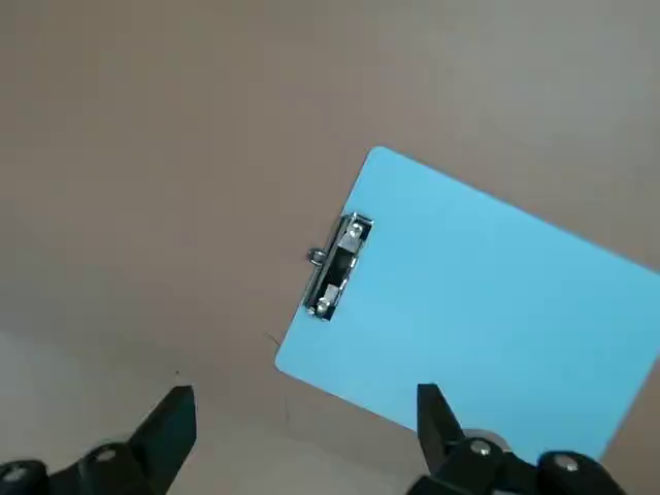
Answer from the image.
Input: Must the end effector translate rightward to align with the clipboard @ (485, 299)?
Output: yes
Input: how far forward must the claw go to be level with the clipboard
(Unit: centimetres)
Output: 19.2 cm
